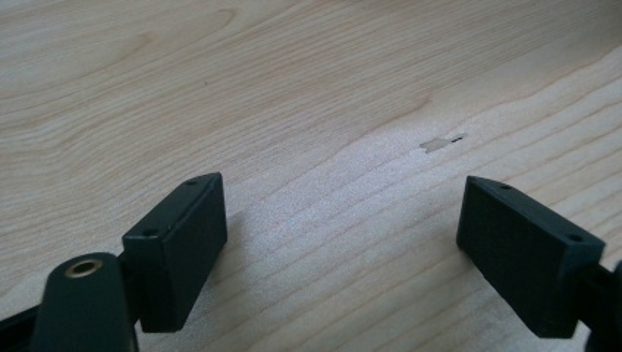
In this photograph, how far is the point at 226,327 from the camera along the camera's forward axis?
0.093 meters

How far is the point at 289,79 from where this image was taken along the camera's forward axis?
0.138 metres

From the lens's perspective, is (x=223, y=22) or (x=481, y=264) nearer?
(x=481, y=264)

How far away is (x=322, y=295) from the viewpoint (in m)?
0.097

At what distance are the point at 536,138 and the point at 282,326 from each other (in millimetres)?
117

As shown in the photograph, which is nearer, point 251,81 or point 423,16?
point 251,81

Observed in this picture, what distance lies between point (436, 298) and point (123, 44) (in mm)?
168

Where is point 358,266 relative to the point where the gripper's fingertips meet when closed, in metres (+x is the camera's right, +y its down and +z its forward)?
(0.005, 0.021, -0.012)

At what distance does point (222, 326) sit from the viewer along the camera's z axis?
0.305 feet

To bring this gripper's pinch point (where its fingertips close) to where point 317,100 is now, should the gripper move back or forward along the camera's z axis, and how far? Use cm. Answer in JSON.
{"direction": "forward", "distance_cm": 1.9}

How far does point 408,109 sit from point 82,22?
0.161 metres

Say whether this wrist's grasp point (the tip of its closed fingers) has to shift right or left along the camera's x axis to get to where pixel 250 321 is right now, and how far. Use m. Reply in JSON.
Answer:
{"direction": "left", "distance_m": 0.028}

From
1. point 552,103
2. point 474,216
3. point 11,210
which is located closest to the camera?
point 474,216

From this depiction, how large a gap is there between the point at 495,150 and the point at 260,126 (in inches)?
3.59

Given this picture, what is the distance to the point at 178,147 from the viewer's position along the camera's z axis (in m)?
0.122

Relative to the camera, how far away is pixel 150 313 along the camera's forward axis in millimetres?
62

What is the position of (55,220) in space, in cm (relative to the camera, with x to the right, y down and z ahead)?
(-8.7, 1.5, 10.8)

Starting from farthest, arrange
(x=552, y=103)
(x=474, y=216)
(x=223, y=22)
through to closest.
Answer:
1. (x=223, y=22)
2. (x=552, y=103)
3. (x=474, y=216)

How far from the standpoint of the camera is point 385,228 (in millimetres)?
107

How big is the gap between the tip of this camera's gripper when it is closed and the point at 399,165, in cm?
2.6

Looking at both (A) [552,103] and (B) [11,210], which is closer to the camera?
(B) [11,210]

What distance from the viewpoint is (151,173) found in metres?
0.116

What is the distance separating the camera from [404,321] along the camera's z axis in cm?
9.3

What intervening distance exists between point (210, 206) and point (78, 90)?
0.333 ft

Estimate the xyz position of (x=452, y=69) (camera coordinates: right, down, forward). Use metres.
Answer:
(0.063, -0.047, 0.141)

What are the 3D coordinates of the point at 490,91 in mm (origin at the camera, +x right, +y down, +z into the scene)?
(76, -36, 135)

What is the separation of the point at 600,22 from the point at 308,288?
0.621ft
